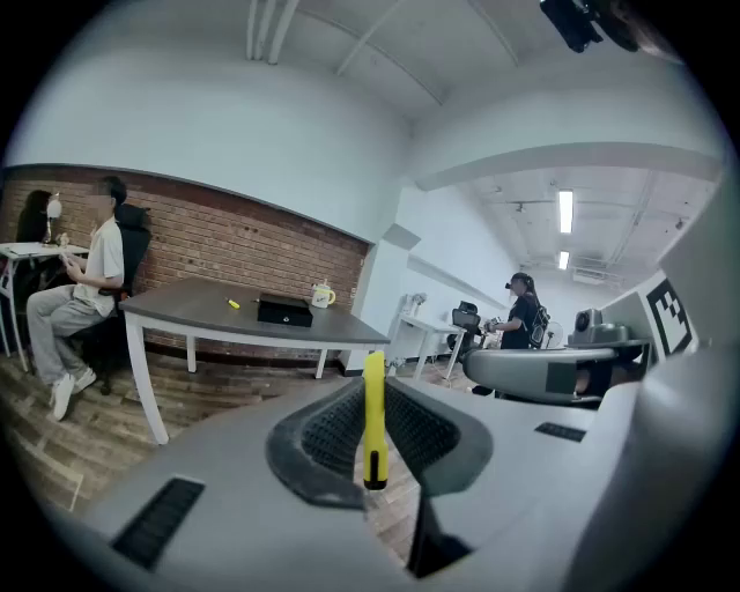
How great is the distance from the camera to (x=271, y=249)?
1.27m

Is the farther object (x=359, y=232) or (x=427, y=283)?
(x=427, y=283)

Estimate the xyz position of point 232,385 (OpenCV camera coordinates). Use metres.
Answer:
(-1.037, 0.690, 1.016)

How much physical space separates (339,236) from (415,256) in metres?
0.93

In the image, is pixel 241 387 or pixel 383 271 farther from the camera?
pixel 383 271

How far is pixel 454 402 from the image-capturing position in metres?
0.07

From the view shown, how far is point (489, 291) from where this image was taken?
3379mm

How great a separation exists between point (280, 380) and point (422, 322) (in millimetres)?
1528

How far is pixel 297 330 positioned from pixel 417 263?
1855 millimetres

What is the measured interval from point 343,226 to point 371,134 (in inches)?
40.52

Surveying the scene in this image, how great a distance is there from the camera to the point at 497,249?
131.45 inches

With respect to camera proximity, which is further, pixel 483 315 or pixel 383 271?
pixel 483 315

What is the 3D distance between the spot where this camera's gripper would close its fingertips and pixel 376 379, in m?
0.007

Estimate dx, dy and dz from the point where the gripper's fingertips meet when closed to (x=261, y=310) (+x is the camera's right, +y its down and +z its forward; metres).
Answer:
(-0.444, 0.013, 0.518)

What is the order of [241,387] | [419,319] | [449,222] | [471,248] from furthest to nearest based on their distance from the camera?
[471,248] → [449,222] → [419,319] → [241,387]

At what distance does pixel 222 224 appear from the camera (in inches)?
40.54

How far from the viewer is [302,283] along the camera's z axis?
147.1cm

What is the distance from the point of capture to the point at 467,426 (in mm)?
47

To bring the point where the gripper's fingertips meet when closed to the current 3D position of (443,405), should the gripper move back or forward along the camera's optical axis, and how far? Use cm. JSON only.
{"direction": "back", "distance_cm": 4.6}

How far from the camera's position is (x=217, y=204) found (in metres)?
0.97

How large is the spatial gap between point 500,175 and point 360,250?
236.5cm

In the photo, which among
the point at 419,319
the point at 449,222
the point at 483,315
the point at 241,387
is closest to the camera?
the point at 241,387

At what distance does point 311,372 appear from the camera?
1561 mm

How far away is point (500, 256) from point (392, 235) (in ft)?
11.09

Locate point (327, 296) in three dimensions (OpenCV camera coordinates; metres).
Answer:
(-0.310, 0.019, 1.221)

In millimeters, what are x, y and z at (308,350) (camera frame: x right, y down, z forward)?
(-617, 559, 1605)

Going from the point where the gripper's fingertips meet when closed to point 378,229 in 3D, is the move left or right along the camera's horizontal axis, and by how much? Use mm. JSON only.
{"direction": "right", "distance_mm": 64}
